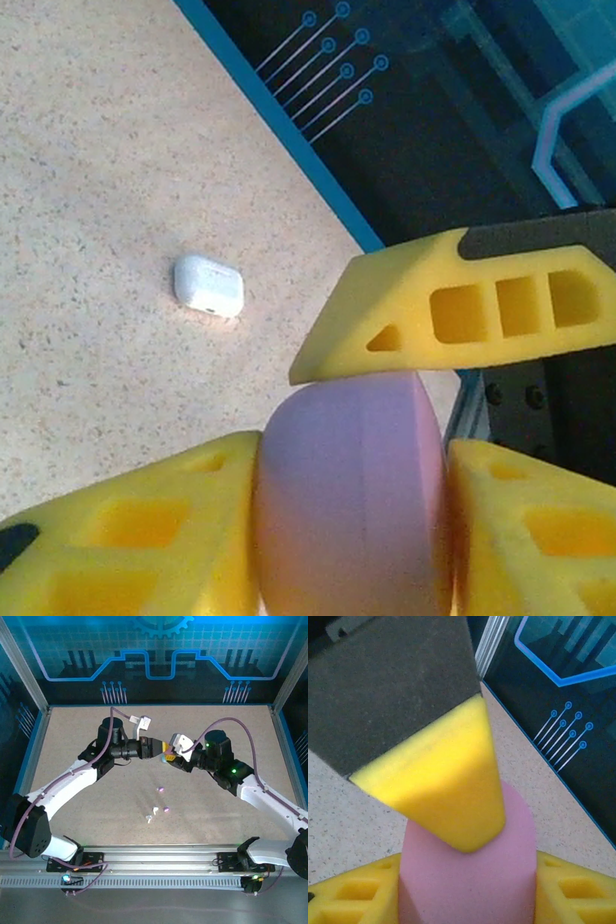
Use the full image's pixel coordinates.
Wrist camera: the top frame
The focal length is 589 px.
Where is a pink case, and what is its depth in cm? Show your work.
Location: (350, 452)
Endpoints: (256, 497), (444, 492)
Size in the image = √((444 - 256)² + (497 - 492)²) = 188 px
Actual size ≈ 2.4 cm
Distance = focal length × actual size / size in the image = 589 × 2.4 / 188 = 7.5 cm
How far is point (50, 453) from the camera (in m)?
0.33
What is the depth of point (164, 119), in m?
0.54
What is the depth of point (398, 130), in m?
0.69
